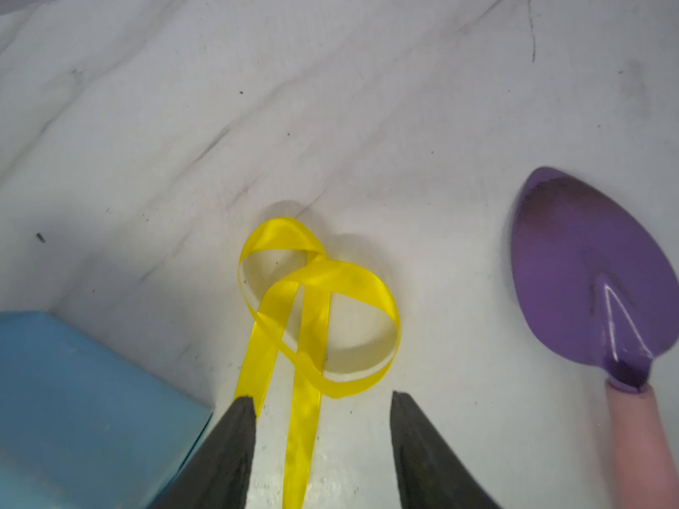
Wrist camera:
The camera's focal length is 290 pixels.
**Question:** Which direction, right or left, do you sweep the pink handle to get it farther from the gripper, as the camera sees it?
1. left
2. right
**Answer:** 2

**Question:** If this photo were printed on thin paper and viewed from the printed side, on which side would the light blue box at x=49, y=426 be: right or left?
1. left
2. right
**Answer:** 1

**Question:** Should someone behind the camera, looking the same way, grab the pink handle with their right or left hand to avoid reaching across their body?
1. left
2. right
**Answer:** 2

